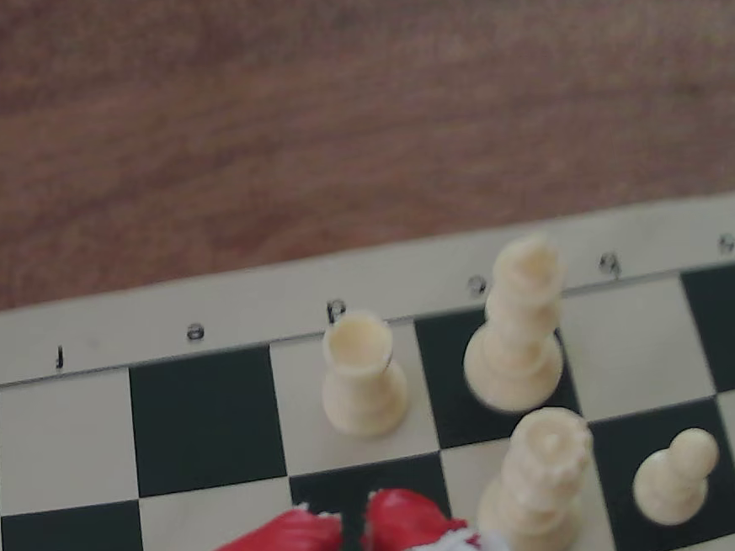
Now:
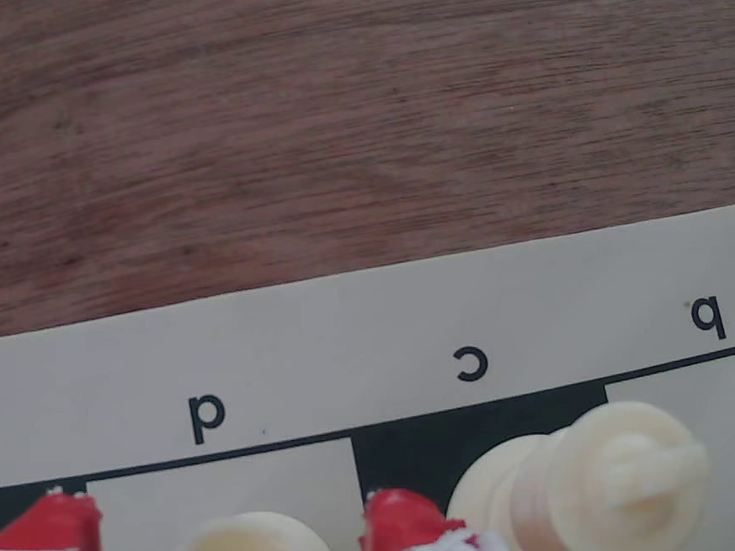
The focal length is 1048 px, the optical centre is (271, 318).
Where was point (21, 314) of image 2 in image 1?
[232, 265]
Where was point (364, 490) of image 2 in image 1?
[420, 347]
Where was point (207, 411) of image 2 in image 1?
[336, 307]
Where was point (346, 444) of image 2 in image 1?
[410, 325]
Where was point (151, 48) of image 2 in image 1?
[303, 134]
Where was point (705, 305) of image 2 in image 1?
[608, 259]
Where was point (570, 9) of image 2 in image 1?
[535, 113]
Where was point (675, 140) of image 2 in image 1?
[593, 178]
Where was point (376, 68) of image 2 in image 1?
[426, 145]
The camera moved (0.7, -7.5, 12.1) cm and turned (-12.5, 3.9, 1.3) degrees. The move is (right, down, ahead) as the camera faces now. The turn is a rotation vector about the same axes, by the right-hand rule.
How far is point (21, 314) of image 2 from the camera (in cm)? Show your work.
Match in image 1: (232, 265)
Lens distortion: small
With the camera's turn undone = (232, 265) rotated by (12.5, -3.9, -1.3) degrees = (153, 30)
Parallax in y = 30 - 314 = -284 px
Pixels from centre = 30 - 318 = -288 px
Depth = (focal length × move down - pixels from centre × move ahead) / parallax = (1048 × (-7.5) - (-288) × 12.1) / (-284) = (-7860 - (-3484.8)) / (-284) = -4375.2 / (-284) = 15.4 cm
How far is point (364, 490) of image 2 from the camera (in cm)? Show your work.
Match in image 1: (420, 347)
Lens distortion: small
With the camera's turn undone = (420, 347) rotated by (12.5, -3.9, -1.3) degrees = (348, 114)
Parallax in y = 114 - 490 = -376 px
Pixels from centre = 114 - 318 = -204 px
Depth = (focal length × move down - pixels from centre × move ahead) / parallax = (1048 × (-7.5) - (-204) × 12.1) / (-376) = (-7860 - (-2468.4)) / (-376) = -5391.6 / (-376) = 14.3 cm
